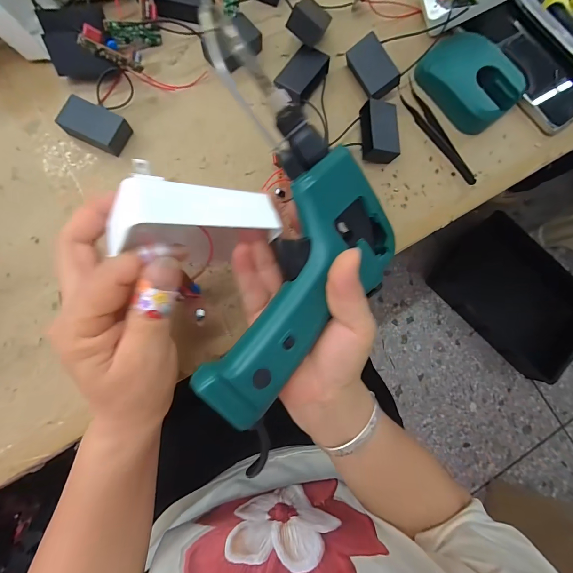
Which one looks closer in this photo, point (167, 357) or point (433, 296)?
point (167, 357)

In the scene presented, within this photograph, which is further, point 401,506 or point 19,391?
point 401,506

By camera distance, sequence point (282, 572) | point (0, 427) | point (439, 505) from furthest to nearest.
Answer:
point (439, 505) → point (0, 427) → point (282, 572)

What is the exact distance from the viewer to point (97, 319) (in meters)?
0.150

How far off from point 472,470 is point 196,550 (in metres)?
1.116

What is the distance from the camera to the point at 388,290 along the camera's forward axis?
42.24 inches

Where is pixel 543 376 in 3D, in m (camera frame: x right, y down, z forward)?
(0.821, 0.288, 0.959)

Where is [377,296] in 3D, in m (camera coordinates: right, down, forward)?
(0.321, 0.034, 1.061)

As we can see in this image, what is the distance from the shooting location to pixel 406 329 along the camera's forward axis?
1.060 m

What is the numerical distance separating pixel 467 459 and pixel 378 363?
42.9 centimetres

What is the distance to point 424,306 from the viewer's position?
1075 mm

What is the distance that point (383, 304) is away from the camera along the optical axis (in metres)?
1.065

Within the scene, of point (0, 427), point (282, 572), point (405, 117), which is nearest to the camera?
point (282, 572)

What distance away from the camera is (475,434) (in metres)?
1.026

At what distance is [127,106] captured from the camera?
0.267 meters

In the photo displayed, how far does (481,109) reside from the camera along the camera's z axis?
0.269 meters

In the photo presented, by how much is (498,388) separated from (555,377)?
164mm

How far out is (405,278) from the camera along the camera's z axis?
1.086 meters

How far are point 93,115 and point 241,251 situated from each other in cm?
18.6

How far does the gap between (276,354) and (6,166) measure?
11.07 inches

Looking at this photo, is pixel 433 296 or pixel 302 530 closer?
pixel 302 530

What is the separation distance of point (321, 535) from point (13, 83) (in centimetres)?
45.2

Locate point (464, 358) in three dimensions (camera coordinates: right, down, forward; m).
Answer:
(0.627, 0.255, 1.061)
